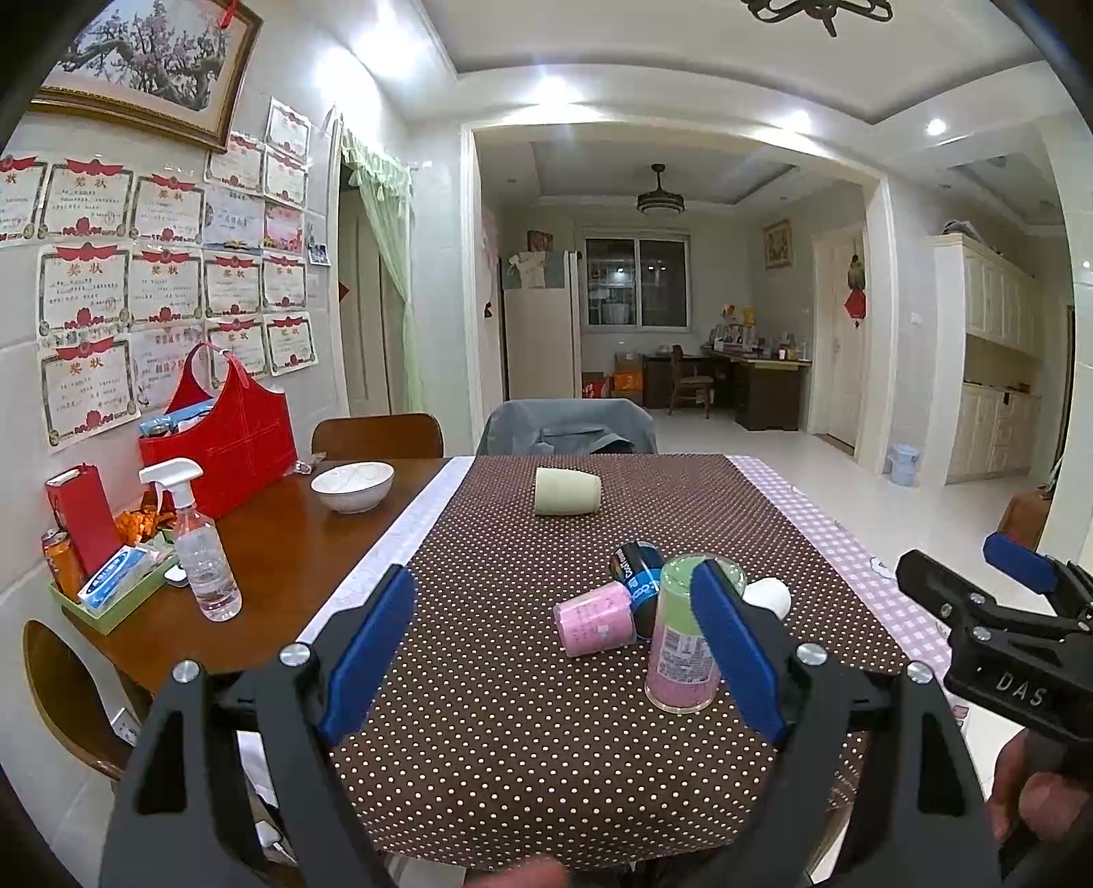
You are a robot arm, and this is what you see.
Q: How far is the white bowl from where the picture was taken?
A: 67.7 cm.
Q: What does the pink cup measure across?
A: 6.8 cm.
